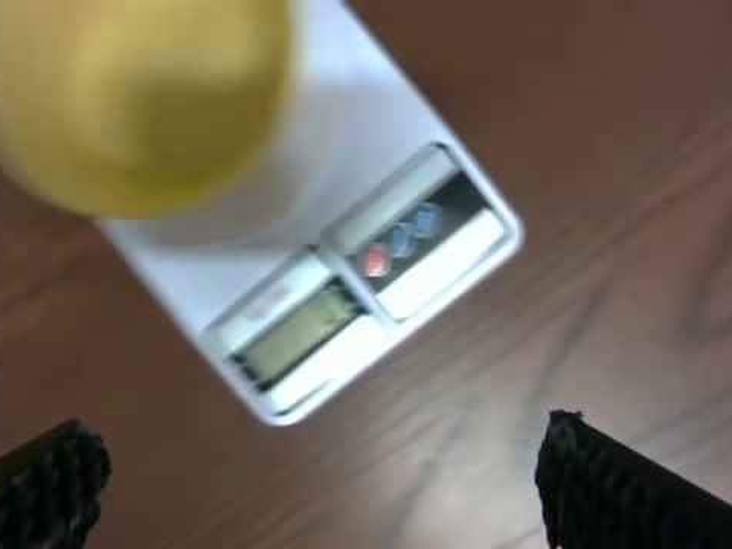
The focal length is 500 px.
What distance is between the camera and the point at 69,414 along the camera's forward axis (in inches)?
9.78

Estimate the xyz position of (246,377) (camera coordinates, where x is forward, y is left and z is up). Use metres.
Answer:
(0.230, 0.057, -0.049)

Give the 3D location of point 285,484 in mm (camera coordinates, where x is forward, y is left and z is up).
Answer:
(250, 41, -107)

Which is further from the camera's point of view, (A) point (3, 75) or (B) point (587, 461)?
(A) point (3, 75)

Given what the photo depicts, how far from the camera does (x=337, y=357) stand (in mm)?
233

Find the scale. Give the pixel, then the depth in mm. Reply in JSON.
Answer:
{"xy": [336, 275], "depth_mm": 229}

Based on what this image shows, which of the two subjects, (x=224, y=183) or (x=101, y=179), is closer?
(x=224, y=183)

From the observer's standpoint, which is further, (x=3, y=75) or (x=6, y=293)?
(x=6, y=293)

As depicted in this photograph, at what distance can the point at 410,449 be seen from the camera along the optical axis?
250mm

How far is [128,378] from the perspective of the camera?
248 millimetres

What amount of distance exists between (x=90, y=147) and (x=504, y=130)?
0.189 metres

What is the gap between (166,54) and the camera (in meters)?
0.205

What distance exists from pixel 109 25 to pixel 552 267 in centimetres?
22.9

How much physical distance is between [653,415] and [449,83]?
0.190 meters

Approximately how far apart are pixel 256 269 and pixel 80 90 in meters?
0.107

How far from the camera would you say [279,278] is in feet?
0.744

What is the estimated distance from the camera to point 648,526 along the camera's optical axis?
0.075m

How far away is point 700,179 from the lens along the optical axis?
24.8cm
